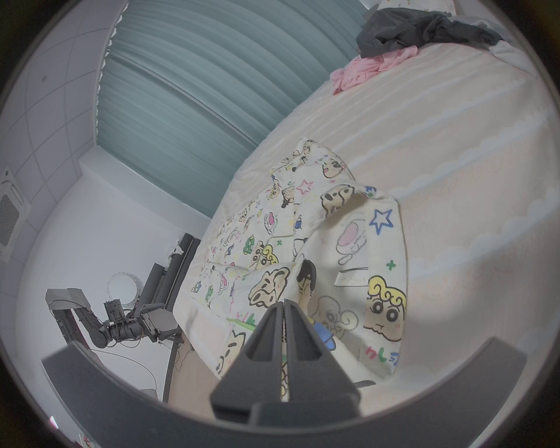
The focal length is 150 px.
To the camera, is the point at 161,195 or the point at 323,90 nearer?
the point at 323,90

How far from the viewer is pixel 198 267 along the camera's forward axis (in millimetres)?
647

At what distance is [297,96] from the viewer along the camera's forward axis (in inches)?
42.71

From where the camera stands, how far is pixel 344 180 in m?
0.16

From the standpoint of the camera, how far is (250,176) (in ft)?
2.41

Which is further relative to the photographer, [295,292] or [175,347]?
[175,347]

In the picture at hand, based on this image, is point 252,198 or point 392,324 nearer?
point 392,324

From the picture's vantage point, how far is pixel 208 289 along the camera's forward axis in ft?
1.11

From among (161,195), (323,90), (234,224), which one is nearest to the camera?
(234,224)

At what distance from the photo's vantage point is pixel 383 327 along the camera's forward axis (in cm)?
8.2

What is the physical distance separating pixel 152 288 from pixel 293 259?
2407 mm

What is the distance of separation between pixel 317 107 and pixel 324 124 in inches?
10.31

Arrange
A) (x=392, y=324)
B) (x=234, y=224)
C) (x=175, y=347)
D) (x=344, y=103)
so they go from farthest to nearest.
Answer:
(x=175, y=347) > (x=234, y=224) > (x=344, y=103) > (x=392, y=324)

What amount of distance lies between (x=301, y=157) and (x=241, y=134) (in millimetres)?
1428

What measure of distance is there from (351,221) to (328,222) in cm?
2.7

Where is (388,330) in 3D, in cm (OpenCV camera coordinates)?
(7.6, 7.4, 7.8)

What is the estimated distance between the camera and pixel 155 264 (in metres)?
1.78

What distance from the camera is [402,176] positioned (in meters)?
0.13

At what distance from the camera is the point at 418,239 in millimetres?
92

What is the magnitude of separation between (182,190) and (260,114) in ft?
5.48

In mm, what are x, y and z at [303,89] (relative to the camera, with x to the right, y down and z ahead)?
(204, -1166, 1025)

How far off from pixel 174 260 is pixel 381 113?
2546 millimetres

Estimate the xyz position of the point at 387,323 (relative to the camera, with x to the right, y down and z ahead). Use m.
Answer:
(0.076, 0.070, 0.081)
